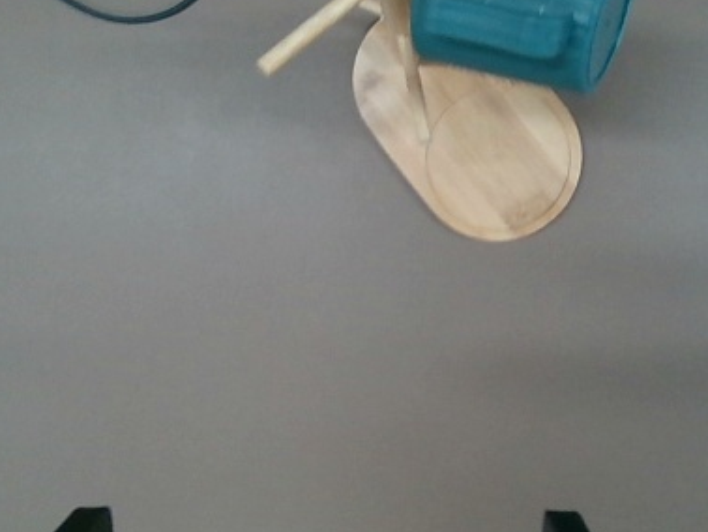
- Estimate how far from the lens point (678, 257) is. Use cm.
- 60.7 centimeters
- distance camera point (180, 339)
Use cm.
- 65.3 centimeters
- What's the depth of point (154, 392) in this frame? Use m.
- 0.660 meters
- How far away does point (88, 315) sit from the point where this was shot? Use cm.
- 65.9 centimeters
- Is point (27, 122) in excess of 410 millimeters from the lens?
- yes
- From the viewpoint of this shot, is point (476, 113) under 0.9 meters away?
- yes
